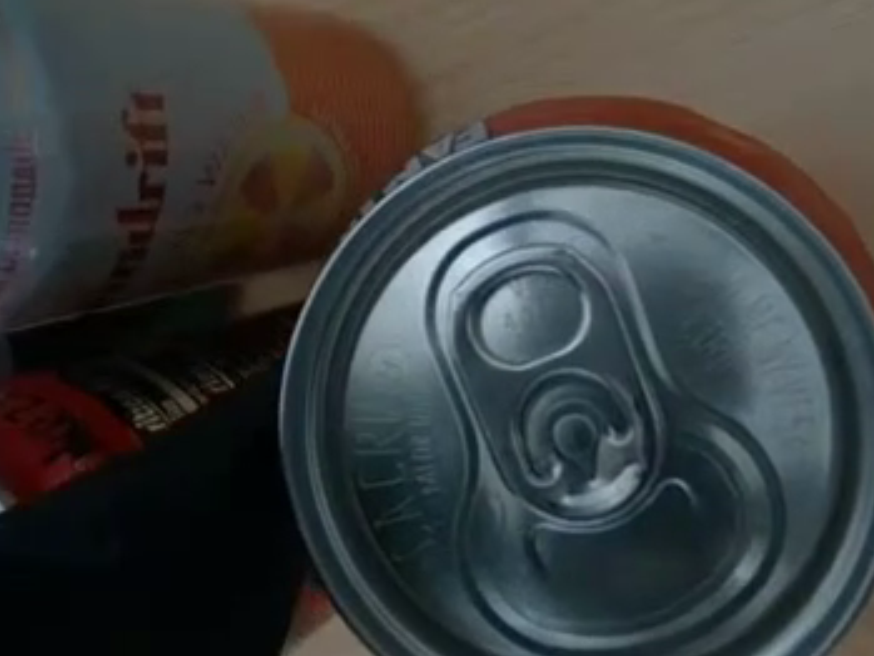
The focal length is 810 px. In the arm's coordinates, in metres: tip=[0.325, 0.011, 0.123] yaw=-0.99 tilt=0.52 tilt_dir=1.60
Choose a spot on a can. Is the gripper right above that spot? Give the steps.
Can: pixel (36, 138)
Spot straight below the gripper: (591, 389)
Gap right in the image ≈ -0.077 m
Gap up in the image ≈ 0.035 m
Image right, in the arm's axes = (cos(yaw), sin(yaw)) = (cos(-0.99), sin(-0.99)) = (0.549, -0.836)
Image up, in the arm's axes = (-sin(yaw), cos(yaw)) = (0.836, 0.549)
Move = gap right * image right + gap up * image up = -0.077 * (0.549, -0.836) + 0.035 * (0.836, 0.549) = (-0.013, 0.084) m
Target = tip + move = (0.325, 0.011) + (-0.013, 0.084) = (0.312, 0.095) m
Length of the move = sqrt((-0.013)^2 + 0.084^2) = 0.085 m
Lined up (within 0.02 m)? 0.085 >= 0.02, so no
